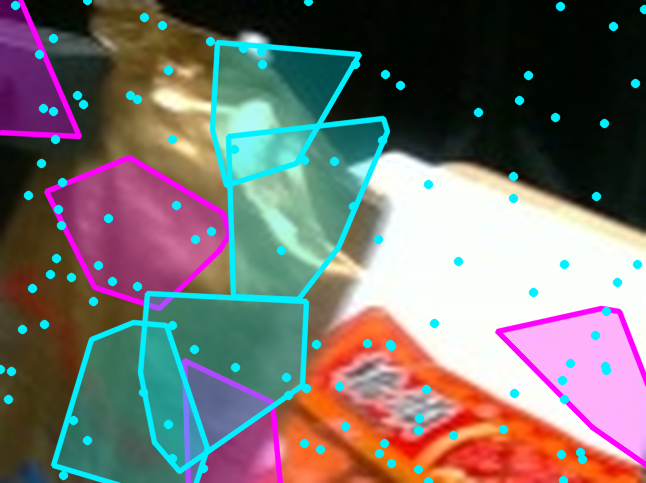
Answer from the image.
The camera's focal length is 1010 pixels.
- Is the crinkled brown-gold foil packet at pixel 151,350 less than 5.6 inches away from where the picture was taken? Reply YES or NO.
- NO
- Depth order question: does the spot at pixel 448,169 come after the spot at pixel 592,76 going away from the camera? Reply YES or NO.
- NO
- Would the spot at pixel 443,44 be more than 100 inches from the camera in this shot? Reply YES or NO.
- NO
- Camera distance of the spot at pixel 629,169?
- 63.4 inches
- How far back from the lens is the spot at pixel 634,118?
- 62.0 inches
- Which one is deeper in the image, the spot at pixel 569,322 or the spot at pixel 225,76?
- The spot at pixel 569,322
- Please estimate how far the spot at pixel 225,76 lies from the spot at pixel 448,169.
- 24.3 inches
